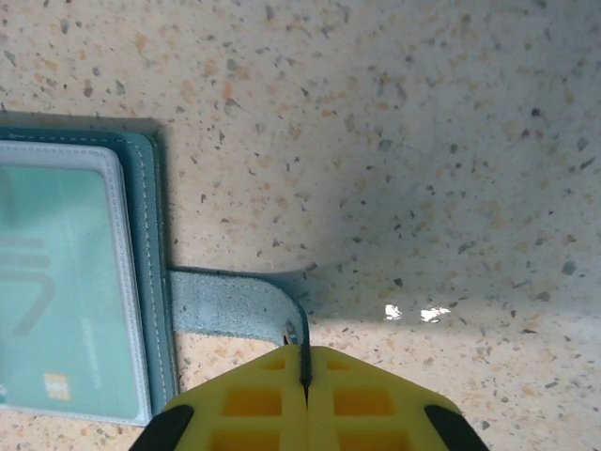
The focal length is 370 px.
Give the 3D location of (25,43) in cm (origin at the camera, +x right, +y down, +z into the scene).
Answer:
(-7.7, -5.2, 10.1)

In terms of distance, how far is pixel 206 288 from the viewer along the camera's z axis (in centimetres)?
11.5

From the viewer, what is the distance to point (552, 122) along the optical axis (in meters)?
0.092

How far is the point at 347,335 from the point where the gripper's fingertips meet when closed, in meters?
0.026

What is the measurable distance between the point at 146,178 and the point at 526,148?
10.4 centimetres

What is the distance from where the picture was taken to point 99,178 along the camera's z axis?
102 mm

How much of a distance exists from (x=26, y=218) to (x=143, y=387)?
6.4 centimetres

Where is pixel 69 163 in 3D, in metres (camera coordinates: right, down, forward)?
(-0.064, -0.018, 0.101)

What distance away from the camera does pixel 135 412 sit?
0.123m

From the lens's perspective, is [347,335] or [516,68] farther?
[347,335]

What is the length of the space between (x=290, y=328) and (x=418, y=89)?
0.076 m

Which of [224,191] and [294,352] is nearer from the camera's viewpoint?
[294,352]

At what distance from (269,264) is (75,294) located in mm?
61

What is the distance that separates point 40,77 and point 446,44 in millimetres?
111

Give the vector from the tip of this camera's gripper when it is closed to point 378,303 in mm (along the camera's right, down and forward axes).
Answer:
(22, -12, 18)

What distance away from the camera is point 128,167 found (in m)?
0.104

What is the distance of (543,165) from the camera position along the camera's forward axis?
95 millimetres

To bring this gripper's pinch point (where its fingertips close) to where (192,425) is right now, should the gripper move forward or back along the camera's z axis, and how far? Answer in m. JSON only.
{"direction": "back", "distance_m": 0.036}

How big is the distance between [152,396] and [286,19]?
123 mm

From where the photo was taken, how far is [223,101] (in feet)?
0.327

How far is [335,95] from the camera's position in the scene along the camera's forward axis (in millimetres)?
96

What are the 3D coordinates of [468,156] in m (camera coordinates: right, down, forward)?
(0.044, -0.019, 0.096)

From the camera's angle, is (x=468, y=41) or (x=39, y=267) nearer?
(x=468, y=41)

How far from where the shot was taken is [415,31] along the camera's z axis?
3.52 inches

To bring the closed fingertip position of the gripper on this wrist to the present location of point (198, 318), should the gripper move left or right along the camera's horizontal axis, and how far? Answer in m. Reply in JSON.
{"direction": "left", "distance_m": 0.035}
